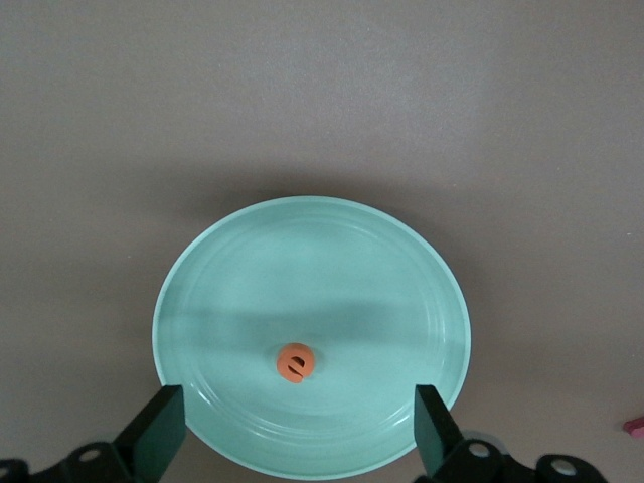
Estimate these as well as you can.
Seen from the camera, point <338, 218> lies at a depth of 23.5 centimeters.
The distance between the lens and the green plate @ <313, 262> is 25.0 centimeters.
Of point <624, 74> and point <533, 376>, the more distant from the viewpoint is point <533, 376>.
